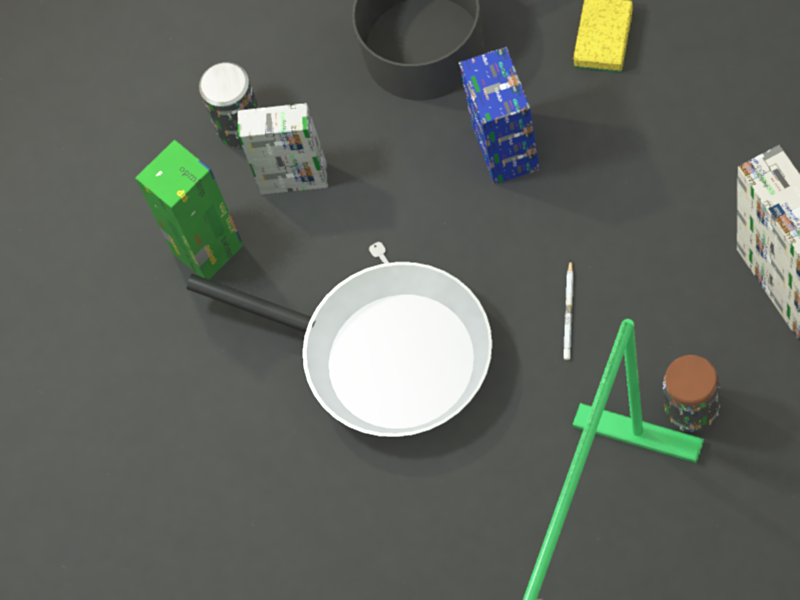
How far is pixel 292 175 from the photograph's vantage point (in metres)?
3.031

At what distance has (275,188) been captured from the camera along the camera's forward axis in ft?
10.043

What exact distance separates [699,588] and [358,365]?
52.2 cm

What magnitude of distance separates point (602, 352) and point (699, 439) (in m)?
0.173

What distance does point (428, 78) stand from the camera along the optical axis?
3051mm

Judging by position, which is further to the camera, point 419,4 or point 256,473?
point 419,4

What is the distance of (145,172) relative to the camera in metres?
2.863

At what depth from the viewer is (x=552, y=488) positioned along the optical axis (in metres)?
2.847

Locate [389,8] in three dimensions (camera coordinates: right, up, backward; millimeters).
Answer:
(-14, 402, -3167)

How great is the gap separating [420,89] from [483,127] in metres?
0.206

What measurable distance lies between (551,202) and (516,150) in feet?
0.299

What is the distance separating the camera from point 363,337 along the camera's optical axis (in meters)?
2.963

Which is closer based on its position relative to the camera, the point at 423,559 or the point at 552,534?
the point at 552,534

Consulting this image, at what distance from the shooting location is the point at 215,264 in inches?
118.83

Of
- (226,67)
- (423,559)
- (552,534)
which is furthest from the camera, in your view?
(226,67)

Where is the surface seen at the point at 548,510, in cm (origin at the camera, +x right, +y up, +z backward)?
(18.3, -26.0, -283.5)

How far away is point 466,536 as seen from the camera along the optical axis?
111.61 inches
